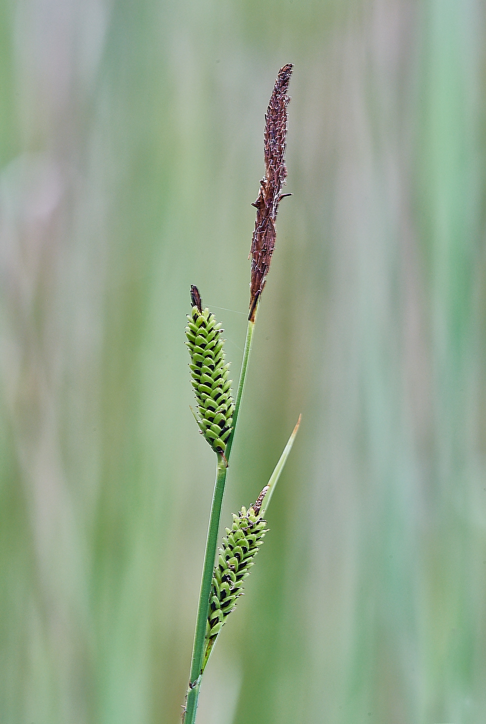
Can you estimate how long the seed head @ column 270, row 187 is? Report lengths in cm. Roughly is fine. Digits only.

3

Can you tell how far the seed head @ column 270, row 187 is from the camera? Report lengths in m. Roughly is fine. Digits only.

0.08

